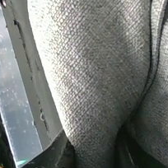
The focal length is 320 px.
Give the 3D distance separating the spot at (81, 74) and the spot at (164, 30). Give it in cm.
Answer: about 3.0 cm
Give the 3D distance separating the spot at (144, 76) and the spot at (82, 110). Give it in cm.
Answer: about 2.5 cm
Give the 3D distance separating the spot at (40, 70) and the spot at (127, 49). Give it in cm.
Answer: about 18.1 cm
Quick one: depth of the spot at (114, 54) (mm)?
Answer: about 107 mm
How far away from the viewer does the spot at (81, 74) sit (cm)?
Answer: about 10.8 cm
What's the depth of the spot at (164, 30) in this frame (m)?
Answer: about 0.102 m
